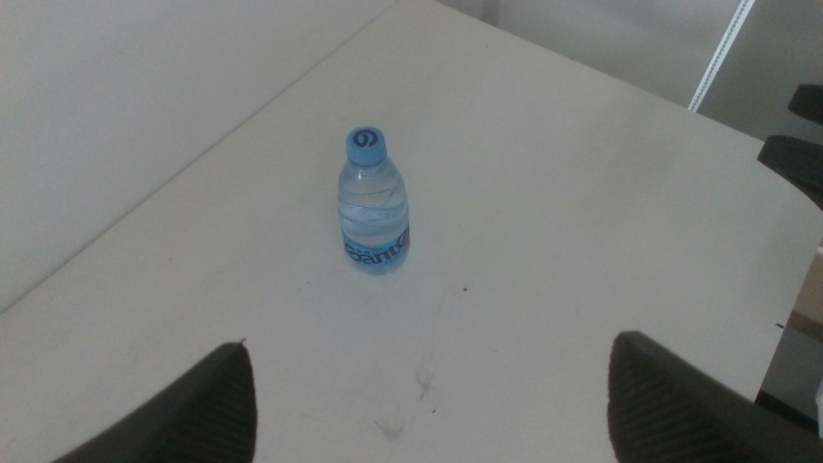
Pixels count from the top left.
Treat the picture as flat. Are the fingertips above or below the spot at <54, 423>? above
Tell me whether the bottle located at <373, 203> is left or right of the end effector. left
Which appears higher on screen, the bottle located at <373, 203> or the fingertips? the bottle located at <373, 203>
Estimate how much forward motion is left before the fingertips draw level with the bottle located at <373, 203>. 36.0 centimeters
